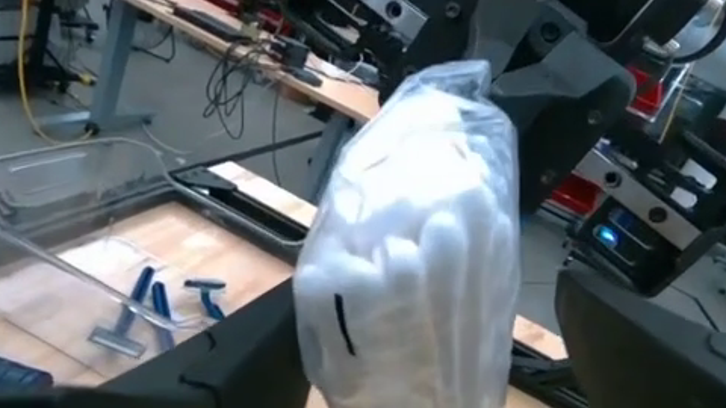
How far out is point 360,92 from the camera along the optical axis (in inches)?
86.35

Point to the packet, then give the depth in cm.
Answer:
[418,296], 7.0 cm

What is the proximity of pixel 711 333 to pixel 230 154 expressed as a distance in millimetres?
3071

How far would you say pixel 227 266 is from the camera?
0.558 metres

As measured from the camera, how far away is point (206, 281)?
497mm

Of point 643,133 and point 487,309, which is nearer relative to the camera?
point 487,309

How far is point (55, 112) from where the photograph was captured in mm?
2576

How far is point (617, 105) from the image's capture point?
0.148 meters

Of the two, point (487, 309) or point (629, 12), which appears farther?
point (629, 12)

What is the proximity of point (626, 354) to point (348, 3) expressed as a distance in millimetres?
162

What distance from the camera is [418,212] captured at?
0.073 meters

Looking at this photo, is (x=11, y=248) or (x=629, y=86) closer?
(x=629, y=86)

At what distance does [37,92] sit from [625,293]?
319.4 centimetres

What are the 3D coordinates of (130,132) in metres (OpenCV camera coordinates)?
(-1.246, -0.388, 2.731)

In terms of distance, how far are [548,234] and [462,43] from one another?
4.228 m

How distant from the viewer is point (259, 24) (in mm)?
2343

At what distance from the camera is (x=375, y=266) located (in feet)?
0.229

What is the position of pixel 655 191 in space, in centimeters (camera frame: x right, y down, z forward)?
(10.5, -0.5, 16.8)
